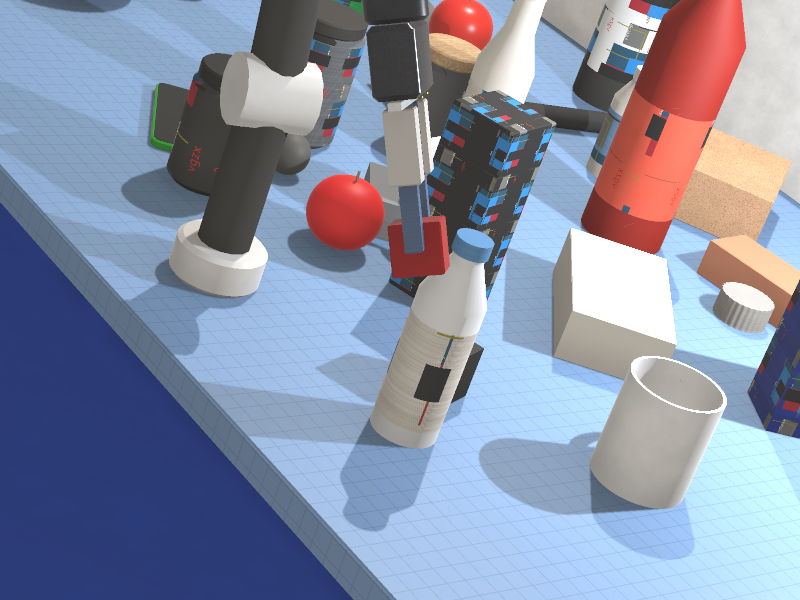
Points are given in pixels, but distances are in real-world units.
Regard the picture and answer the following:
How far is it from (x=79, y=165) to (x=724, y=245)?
665 mm

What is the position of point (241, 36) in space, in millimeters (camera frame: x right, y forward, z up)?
(-176, 2279, 293)

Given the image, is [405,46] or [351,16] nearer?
[405,46]

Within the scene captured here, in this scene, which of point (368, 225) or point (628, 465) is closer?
point (628, 465)

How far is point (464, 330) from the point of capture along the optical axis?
5.127 feet

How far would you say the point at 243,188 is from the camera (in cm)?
169.2

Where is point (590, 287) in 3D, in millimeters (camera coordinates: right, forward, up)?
(173, 1862, 11)

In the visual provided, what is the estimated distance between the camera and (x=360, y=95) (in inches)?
88.12

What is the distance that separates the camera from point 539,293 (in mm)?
1938

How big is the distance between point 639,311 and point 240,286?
0.373 m

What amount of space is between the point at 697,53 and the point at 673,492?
1.749 feet

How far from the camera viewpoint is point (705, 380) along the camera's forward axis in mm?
1670

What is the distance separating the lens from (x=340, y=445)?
157.6cm

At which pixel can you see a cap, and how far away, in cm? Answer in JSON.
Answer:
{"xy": [743, 307], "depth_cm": 200.3}

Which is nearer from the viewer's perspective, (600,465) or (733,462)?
(600,465)

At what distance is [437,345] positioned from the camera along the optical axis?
156.5cm

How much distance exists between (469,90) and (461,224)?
0.290 m

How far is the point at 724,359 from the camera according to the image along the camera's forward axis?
1.942m
